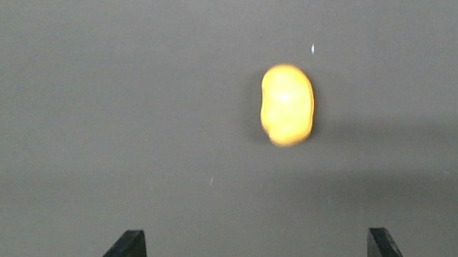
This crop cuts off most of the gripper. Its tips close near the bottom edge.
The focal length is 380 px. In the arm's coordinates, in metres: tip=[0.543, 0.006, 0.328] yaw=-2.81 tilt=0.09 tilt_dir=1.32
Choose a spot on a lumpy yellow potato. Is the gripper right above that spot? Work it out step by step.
Lumpy yellow potato: at (286, 115)
Where the gripper would land: (285, 124)
Offset right in the picture ≈ 0.000 m
Offset up in the picture ≈ 0.010 m
Picture right, in the arm's axes = (cos(yaw), sin(yaw)) = (cos(-2.81), sin(-2.81)) = (-0.946, -0.326)
Picture up, in the arm's axes = (-sin(yaw), cos(yaw)) = (0.326, -0.946)
Move = offset right * picture right + offset up * picture up = 0.000 * (-0.946, -0.326) + 0.010 * (0.326, -0.946) = (0.003, -0.009) m
Goal = tip + move = (0.543, 0.006) + (0.003, -0.009) = (0.546, -0.003) m
Length of the move = sqrt(0.003^2 + (-0.009)^2) = 0.009 m
Lined up (within 0.02 m)? 0.009 < 0.02, so yes
